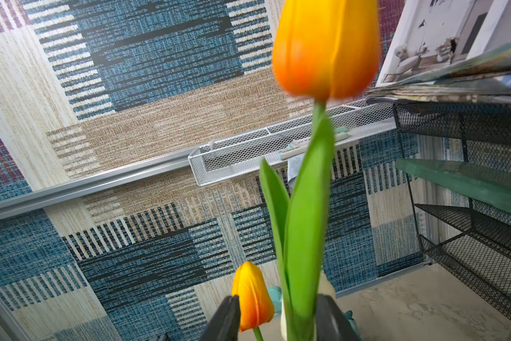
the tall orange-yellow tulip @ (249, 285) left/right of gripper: left
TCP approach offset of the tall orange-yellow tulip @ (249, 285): 53 millimeters
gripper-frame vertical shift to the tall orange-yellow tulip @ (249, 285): down by 49 millimeters
